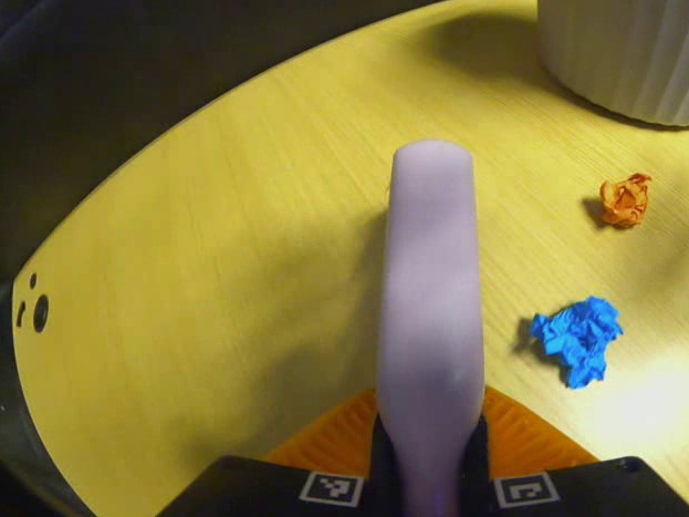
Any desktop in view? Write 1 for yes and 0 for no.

1

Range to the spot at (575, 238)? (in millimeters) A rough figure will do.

163 mm.

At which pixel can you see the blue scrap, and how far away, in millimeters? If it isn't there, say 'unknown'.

(578, 339), 132 mm

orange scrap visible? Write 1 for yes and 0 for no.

1

